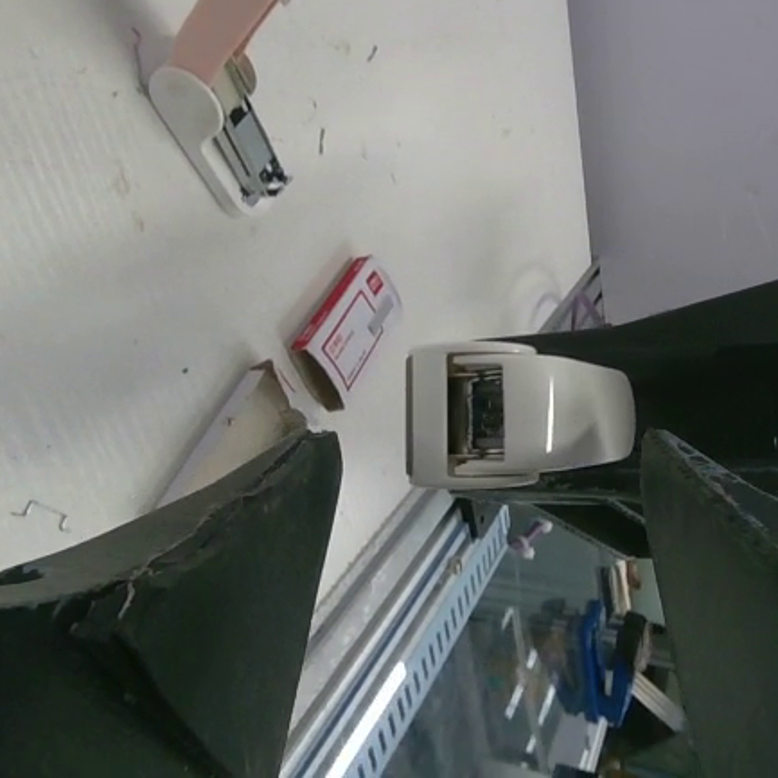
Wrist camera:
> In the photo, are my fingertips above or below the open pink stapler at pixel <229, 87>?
below
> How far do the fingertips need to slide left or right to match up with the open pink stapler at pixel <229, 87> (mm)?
left by 90 mm
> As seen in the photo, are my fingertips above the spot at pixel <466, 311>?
no
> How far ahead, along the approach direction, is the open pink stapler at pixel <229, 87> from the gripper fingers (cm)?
roughly 14.2 cm
